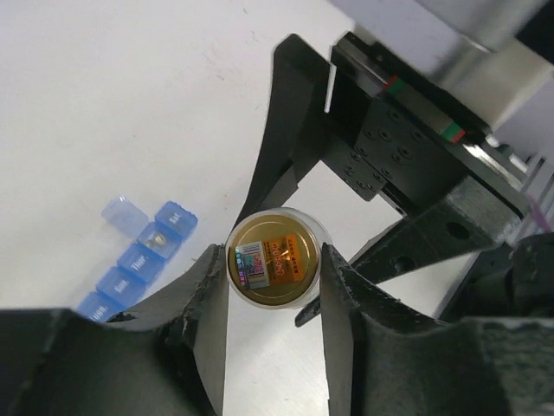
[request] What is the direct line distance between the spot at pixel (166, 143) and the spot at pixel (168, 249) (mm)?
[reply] Looks like 142mm.
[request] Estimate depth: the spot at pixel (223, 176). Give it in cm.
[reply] Depth: 41cm.
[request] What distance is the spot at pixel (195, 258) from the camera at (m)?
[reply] The depth is 0.37m.
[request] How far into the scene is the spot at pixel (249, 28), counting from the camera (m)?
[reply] 0.53m.
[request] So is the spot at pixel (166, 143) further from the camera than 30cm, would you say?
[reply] Yep
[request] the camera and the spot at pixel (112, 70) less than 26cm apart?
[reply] Nope
